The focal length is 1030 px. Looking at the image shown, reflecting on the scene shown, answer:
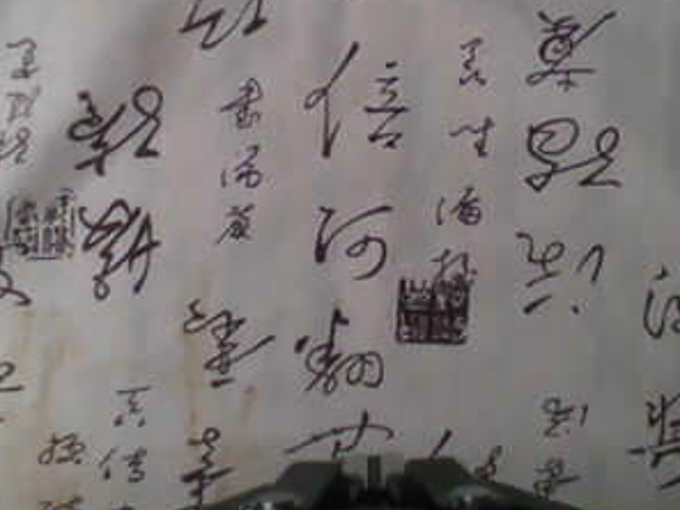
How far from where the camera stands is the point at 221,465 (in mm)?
452

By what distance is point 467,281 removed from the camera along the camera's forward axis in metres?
0.444

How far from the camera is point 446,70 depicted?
1.427 ft

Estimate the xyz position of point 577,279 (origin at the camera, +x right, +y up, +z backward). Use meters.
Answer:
(0.102, -0.010, -0.443)

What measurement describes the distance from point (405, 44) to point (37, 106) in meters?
0.156

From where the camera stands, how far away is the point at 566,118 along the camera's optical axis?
1.424 feet

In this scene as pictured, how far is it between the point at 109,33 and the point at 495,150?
0.557 ft

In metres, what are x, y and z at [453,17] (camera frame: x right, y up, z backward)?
(0.048, 0.101, -0.432)

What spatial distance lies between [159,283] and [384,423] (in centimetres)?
11.3

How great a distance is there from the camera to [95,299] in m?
0.449

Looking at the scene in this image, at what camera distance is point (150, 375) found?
451 mm

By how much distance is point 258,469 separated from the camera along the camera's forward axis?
451 millimetres

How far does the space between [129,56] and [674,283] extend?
251mm

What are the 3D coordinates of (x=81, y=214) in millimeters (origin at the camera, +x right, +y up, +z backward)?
(-109, 17, -446)

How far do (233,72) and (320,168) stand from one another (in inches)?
2.17

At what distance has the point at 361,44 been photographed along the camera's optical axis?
43.5cm

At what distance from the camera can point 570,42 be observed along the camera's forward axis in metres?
0.430

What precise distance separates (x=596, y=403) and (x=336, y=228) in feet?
0.441
